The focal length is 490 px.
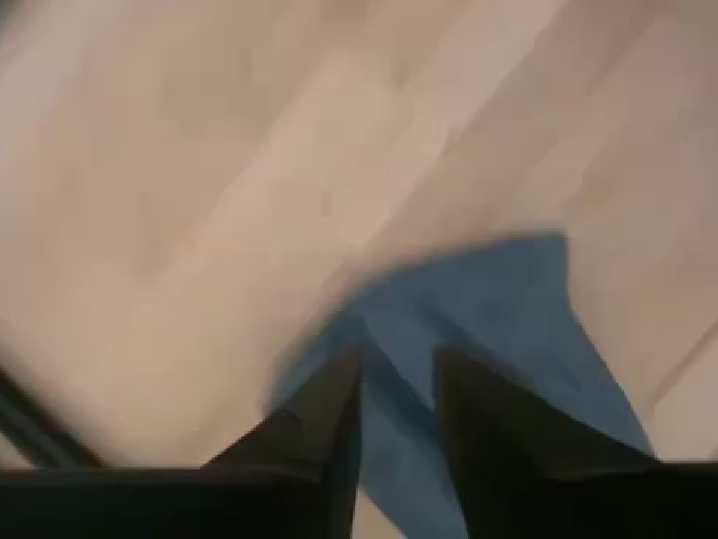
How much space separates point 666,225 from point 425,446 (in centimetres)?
19.8

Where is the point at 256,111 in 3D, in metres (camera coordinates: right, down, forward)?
(-0.067, -0.102, 0.313)

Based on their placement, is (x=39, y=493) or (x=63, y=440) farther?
(x=63, y=440)

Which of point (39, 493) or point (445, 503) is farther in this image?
point (445, 503)

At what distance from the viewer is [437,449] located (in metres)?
0.296

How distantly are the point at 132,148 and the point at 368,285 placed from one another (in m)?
0.181

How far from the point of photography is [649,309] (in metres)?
0.294

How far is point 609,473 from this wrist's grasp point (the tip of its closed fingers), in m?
0.065

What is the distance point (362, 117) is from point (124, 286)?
19.0cm

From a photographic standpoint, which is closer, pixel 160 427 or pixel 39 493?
pixel 39 493

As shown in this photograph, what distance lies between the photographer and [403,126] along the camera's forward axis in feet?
1.008

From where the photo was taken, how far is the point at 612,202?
0.977ft

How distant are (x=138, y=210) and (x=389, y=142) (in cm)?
17.0

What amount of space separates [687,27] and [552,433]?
335mm

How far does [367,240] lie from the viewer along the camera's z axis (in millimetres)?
306

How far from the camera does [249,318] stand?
12.17 inches

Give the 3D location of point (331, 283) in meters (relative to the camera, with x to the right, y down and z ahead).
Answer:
(-0.018, 0.009, 0.306)

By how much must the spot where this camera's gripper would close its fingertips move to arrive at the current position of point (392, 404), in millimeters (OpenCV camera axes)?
(13, 63, 189)

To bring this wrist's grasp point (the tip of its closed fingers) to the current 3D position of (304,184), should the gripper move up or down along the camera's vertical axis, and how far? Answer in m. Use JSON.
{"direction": "up", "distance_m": 0.074}

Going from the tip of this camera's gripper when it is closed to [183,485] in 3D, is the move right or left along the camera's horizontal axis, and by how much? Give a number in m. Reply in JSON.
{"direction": "left", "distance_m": 0.020}

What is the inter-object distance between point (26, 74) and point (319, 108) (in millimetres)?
205

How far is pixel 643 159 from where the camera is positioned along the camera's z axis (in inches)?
11.70

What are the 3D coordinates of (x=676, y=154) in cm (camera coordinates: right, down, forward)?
(19.2, -6.9, 29.6)

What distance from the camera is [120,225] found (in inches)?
12.46

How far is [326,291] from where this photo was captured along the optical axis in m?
0.306
